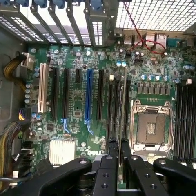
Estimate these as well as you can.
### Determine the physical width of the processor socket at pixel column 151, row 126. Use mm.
49 mm

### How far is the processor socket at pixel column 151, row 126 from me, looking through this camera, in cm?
29.0 cm

